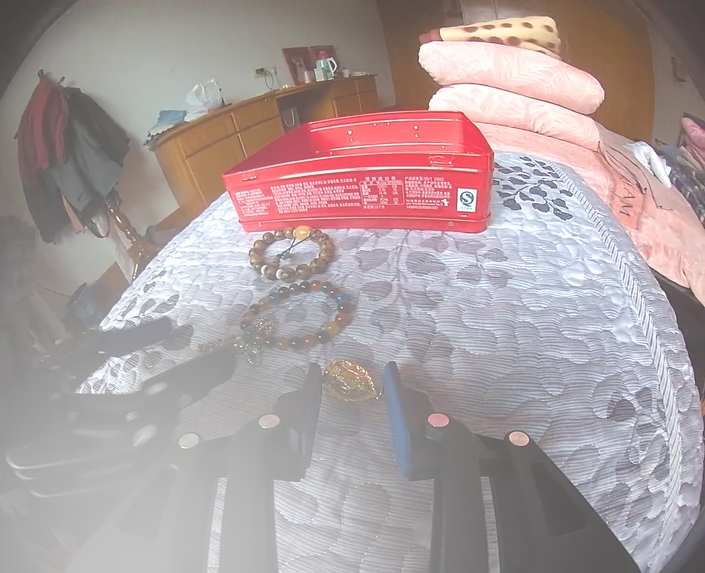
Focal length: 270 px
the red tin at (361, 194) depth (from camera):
205 mm.
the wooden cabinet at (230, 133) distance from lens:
1287 mm.
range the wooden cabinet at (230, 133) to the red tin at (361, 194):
1607 mm.
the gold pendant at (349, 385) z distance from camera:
124 mm.
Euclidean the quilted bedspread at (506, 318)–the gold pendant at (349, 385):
98 mm.
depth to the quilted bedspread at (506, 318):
140 mm.
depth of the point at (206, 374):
106 mm.
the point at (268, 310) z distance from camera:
180 mm.
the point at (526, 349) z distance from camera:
125 mm.
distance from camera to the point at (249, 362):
152 mm.
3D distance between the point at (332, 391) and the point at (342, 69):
2808 mm.
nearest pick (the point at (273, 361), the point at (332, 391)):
The point at (332, 391).
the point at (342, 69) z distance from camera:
1854 mm.
